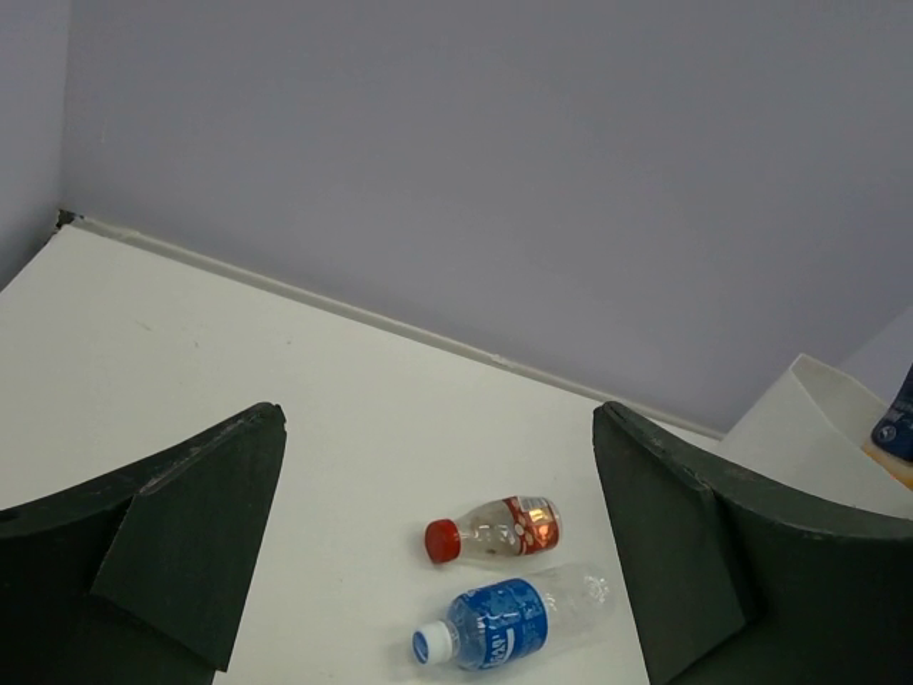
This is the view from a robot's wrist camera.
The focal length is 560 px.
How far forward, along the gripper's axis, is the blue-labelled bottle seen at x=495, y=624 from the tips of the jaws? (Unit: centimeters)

3.1 centimetres.

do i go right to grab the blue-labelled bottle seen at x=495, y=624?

Yes.

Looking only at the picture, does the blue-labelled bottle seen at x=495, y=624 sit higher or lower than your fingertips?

Lower.

